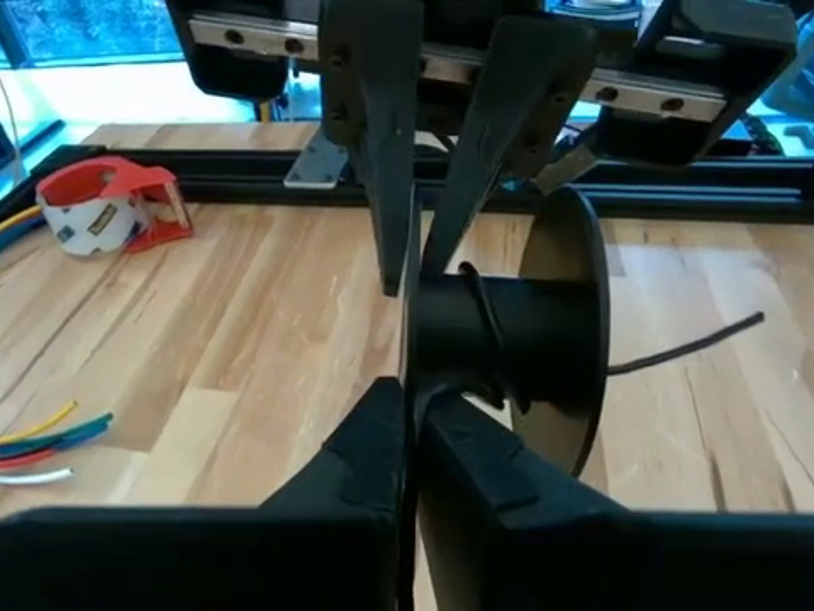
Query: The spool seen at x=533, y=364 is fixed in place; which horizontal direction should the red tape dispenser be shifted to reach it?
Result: Right
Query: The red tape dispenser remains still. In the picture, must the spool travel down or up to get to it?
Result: Up
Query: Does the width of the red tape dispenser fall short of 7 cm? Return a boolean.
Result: False
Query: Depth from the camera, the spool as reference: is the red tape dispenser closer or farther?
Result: Farther
